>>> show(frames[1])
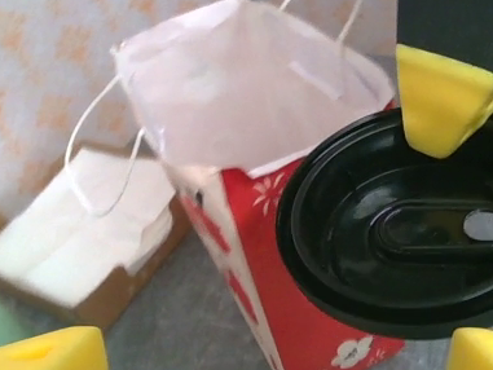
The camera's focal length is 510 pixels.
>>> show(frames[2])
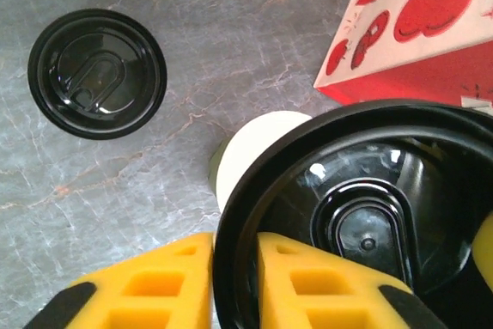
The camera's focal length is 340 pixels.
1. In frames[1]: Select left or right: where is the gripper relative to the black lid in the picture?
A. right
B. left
B
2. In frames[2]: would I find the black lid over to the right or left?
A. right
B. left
B
